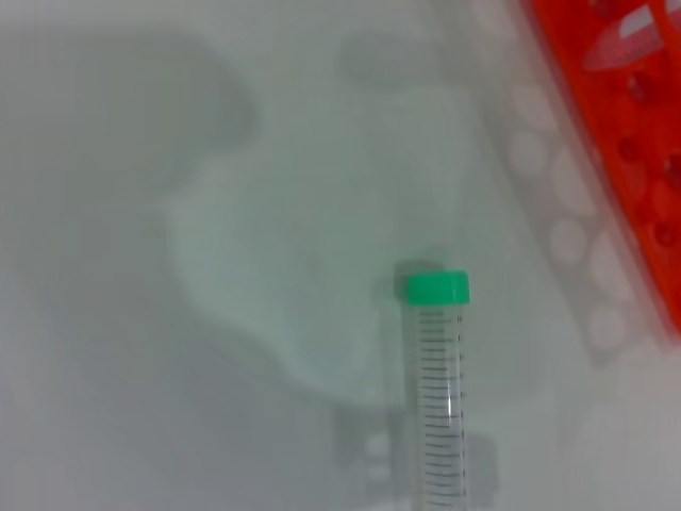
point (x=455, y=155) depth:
0.23 meters
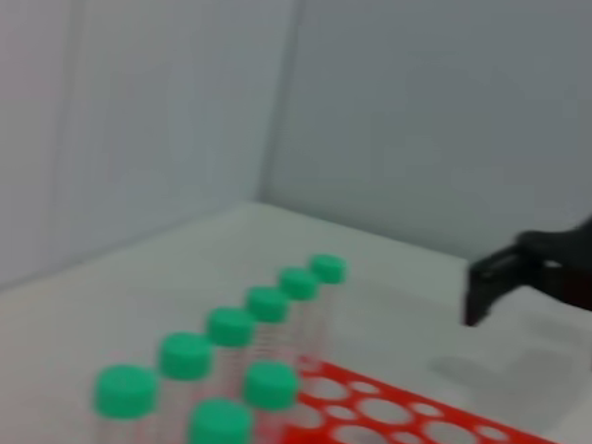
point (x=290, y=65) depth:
0.94 meters
